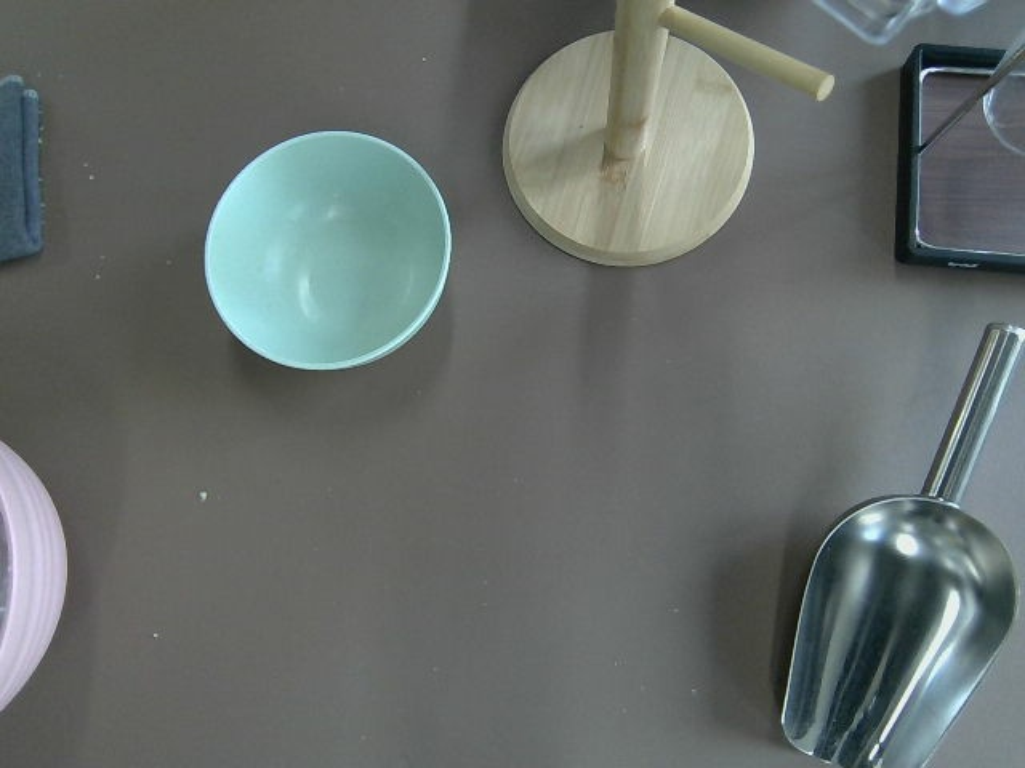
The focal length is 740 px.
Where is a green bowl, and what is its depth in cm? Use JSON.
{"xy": [329, 236], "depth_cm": 44.5}
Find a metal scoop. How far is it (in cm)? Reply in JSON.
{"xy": [905, 620], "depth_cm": 37.1}
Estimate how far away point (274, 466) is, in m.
0.43
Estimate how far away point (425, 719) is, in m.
0.40
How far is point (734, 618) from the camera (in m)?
0.40
